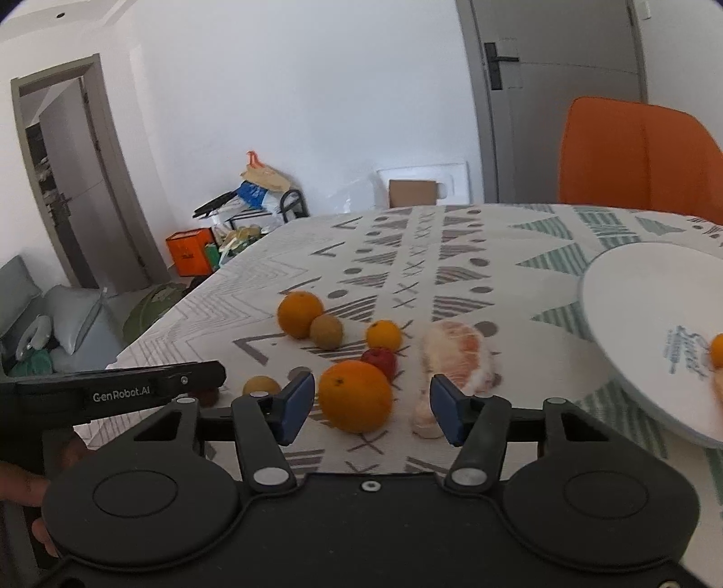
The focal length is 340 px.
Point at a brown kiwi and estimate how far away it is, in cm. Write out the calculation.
Position in the image: (326, 331)
Edges: (309, 329), (344, 335)
Size in the image = sqrt((344 - 309)**2 + (335 - 329)**2) = 36 px
Real size ~ 2.6 cm
Distance from the camera = focal length * real size / size in the image = 340 * 2.6 / 36 = 24.6 cm
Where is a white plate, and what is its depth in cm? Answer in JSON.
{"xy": [641, 317], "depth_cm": 18.9}
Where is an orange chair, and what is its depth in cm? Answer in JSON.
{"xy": [637, 153], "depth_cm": 49.2}
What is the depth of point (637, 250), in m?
0.214
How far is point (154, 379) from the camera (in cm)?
14.4
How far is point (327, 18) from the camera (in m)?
1.233
